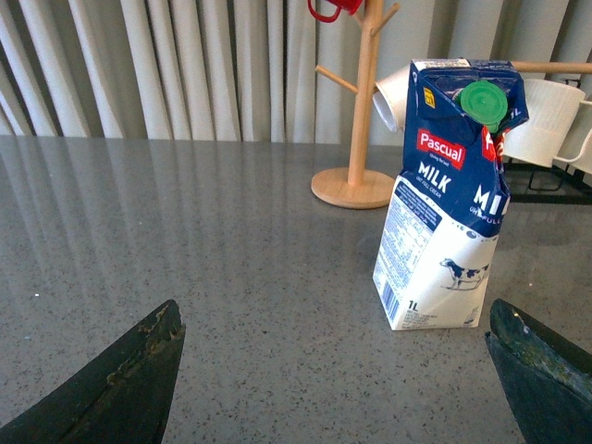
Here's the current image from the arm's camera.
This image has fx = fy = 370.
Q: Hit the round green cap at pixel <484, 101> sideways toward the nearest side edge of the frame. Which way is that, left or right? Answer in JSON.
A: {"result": "right"}
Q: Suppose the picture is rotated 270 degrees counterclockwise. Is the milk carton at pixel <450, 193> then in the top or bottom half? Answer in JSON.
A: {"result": "bottom"}
